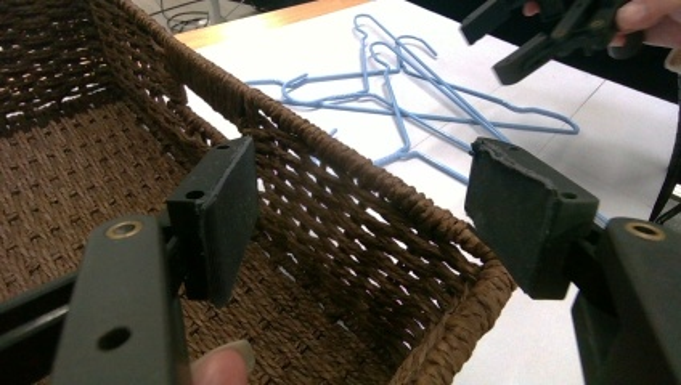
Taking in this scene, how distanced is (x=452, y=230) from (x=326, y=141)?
6.6 centimetres

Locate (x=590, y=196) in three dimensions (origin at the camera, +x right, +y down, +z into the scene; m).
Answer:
(0.054, 0.001, 0.075)

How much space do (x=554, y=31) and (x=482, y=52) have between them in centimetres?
30.0

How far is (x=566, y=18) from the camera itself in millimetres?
248

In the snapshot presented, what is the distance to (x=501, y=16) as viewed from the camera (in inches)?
12.28

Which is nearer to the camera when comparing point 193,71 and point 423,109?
point 193,71

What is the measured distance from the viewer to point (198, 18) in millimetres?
1929

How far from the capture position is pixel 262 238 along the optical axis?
242 mm

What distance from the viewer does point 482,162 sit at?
0.104 meters

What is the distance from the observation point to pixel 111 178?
271mm

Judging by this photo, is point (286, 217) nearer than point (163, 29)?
Yes

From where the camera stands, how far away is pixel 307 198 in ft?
0.594

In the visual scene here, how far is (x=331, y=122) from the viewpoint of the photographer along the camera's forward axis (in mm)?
363

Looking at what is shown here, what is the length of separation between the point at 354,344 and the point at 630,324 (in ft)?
0.553

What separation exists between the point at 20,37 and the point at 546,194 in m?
0.382

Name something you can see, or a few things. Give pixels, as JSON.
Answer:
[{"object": "hangers", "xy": [402, 97]}]

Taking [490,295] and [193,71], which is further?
[193,71]

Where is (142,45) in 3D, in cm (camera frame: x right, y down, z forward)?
(-14.2, -10.5, 24.7)
